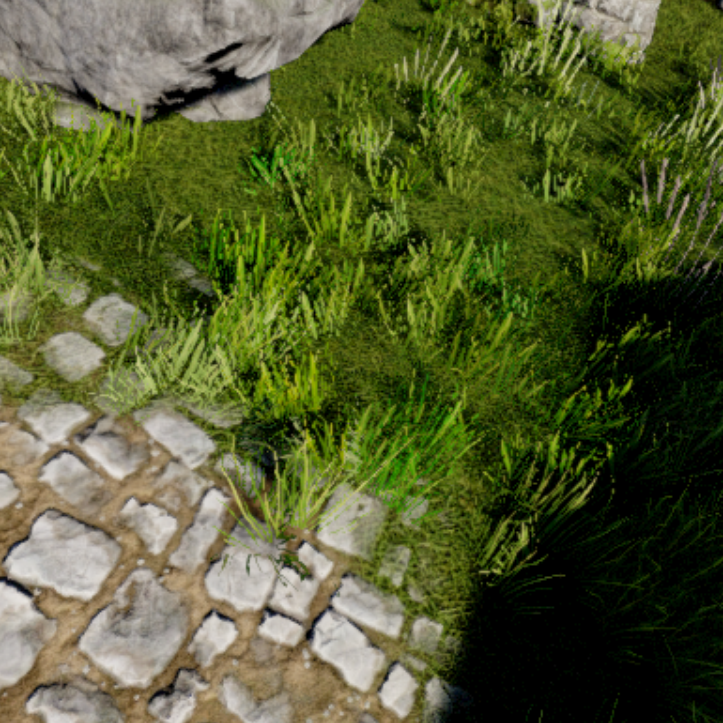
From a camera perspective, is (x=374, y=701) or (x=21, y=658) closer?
(x=21, y=658)

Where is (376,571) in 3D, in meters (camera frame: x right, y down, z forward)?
(0.09, 1.05, 3.28)

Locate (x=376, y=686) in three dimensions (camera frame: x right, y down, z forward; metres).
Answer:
(0.08, 1.44, 2.99)

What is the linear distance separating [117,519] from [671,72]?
9529 millimetres

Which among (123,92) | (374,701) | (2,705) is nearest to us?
(2,705)

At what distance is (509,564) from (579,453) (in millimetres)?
954

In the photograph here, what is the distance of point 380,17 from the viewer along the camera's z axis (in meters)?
7.81

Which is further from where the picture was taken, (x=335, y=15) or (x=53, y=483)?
(x=335, y=15)

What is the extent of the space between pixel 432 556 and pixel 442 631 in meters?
0.36

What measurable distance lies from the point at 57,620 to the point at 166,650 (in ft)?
1.55

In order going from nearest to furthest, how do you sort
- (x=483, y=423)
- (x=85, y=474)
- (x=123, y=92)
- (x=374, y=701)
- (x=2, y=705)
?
(x=2, y=705) < (x=374, y=701) < (x=85, y=474) < (x=483, y=423) < (x=123, y=92)

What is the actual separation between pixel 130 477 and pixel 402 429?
145 centimetres

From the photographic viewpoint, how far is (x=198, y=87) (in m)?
4.70

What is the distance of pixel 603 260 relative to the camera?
16.2 feet

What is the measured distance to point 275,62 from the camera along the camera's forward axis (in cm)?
463

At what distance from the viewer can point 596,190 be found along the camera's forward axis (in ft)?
18.3

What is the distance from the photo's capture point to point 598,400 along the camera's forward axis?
400 cm

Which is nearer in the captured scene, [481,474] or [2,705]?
[2,705]

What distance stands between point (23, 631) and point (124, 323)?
5.35 ft

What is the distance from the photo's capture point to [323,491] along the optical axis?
3447 mm

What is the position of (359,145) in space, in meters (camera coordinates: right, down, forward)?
(-0.01, -1.98, 5.26)

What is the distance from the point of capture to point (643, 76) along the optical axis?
27.3 ft

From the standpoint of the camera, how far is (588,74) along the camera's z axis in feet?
26.2
